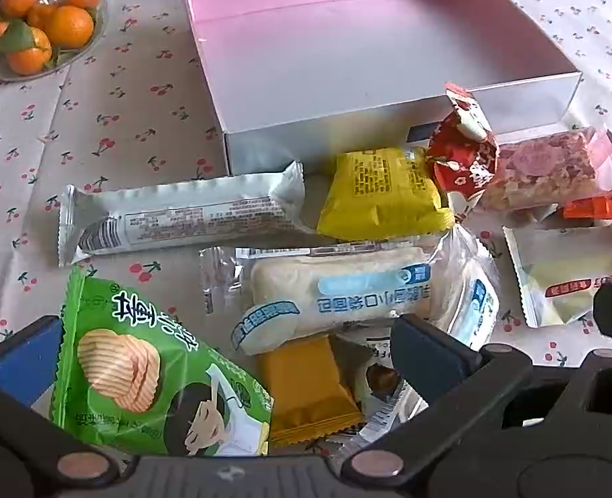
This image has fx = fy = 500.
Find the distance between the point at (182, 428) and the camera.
around 14.5 centimeters

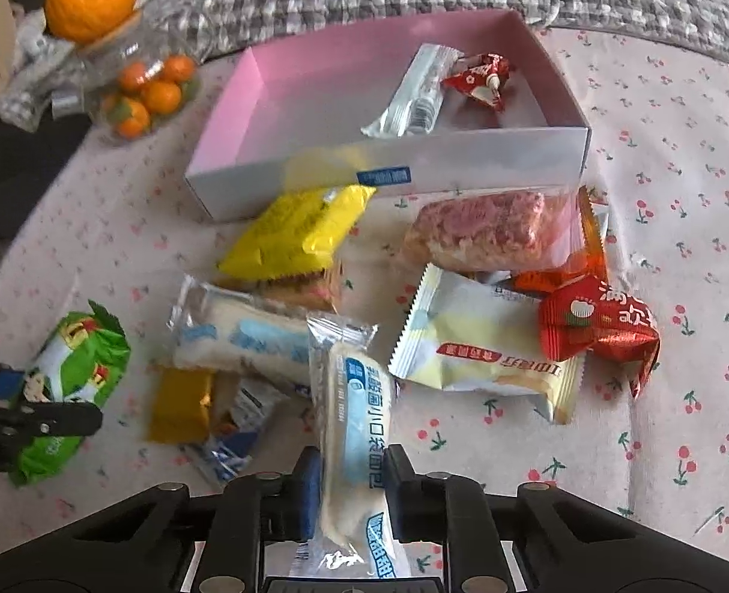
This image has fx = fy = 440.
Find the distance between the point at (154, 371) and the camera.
around 25.3 centimeters

